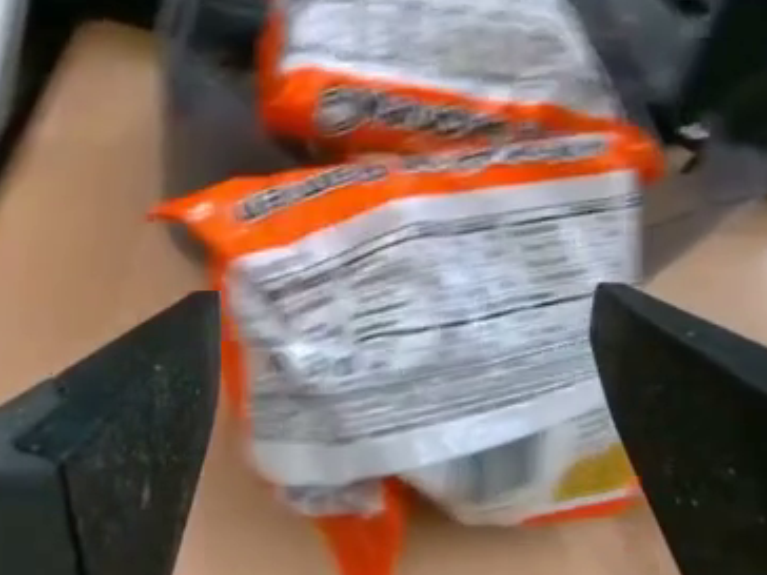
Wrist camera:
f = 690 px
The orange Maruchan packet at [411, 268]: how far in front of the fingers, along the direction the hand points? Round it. 5 cm along the approach axis.
